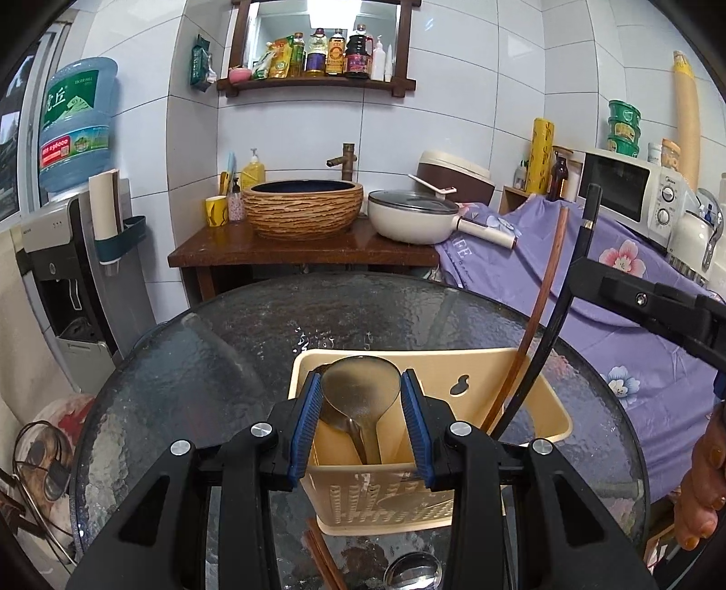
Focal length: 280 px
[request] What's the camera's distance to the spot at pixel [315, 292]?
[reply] Roughly 526 mm
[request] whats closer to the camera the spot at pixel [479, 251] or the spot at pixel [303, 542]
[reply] The spot at pixel [303, 542]
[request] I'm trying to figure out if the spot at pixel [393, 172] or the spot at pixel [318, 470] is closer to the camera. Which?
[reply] The spot at pixel [318, 470]
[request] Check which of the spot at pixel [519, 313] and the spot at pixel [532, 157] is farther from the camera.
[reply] The spot at pixel [532, 157]
